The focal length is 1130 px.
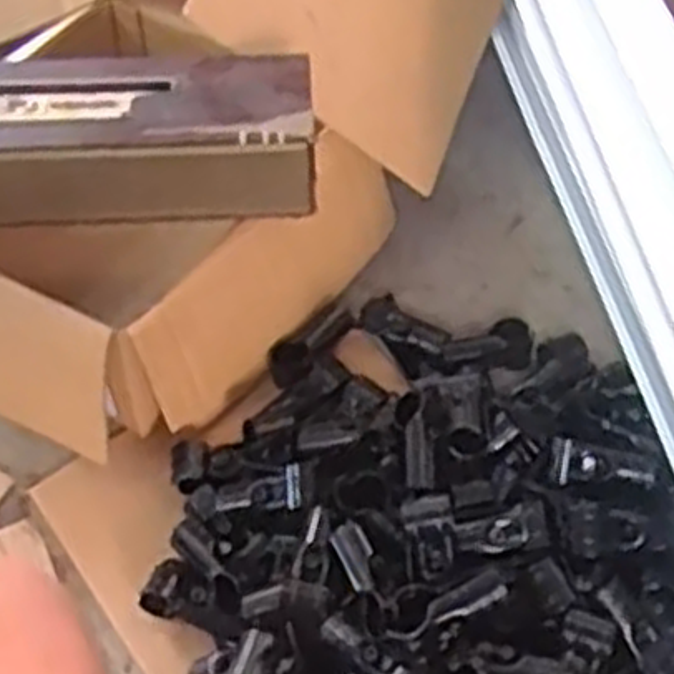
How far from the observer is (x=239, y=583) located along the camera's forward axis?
813mm

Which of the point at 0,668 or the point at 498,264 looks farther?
the point at 498,264

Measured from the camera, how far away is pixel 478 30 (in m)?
1.101

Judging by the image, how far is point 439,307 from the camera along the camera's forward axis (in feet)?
3.312

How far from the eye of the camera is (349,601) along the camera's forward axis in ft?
2.564

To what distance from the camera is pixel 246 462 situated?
0.868 metres

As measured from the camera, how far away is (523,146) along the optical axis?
1076 millimetres

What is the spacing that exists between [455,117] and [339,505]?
416 mm

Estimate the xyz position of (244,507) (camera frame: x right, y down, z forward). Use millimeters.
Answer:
(-67, 123, 844)

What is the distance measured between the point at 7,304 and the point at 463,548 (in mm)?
459

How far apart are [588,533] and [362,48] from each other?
0.477 metres

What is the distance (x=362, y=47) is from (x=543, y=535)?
472 millimetres

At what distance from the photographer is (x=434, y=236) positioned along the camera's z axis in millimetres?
1061

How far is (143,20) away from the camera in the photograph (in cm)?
106.4

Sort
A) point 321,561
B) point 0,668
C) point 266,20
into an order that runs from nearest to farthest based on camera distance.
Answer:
1. point 0,668
2. point 321,561
3. point 266,20

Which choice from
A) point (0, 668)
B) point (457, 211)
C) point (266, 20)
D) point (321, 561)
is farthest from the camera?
point (457, 211)

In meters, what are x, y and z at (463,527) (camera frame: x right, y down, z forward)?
(0.088, 0.130, 0.791)

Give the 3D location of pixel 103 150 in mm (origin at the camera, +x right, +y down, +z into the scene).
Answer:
(-173, -139, 835)

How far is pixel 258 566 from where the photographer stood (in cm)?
84.2

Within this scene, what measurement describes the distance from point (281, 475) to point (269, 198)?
21.1 cm

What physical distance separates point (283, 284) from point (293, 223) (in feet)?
0.181

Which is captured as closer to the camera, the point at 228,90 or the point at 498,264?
the point at 228,90
